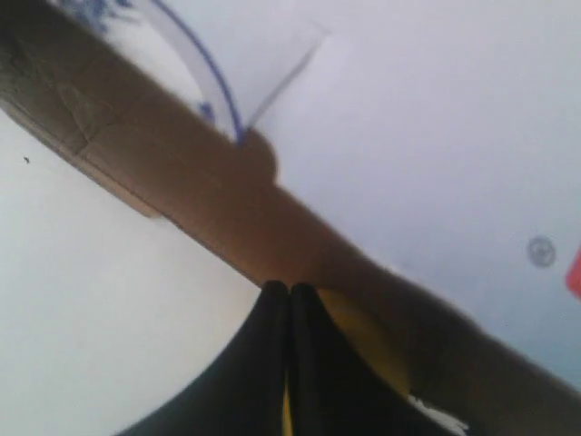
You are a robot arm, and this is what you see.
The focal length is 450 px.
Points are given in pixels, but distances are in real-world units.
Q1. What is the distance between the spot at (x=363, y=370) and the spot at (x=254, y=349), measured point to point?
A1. Approximately 0.020 m.

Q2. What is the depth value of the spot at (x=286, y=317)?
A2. Approximately 0.096 m.

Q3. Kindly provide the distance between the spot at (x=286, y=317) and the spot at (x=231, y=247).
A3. Approximately 0.089 m.

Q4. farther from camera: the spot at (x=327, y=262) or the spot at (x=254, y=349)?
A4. The spot at (x=327, y=262).

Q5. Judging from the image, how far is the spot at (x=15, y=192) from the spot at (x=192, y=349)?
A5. Approximately 0.092 m.

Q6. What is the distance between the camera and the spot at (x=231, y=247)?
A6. Approximately 0.182 m.

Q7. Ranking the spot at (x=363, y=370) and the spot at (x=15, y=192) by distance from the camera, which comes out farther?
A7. The spot at (x=15, y=192).

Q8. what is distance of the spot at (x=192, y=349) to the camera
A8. Approximately 0.173 m.

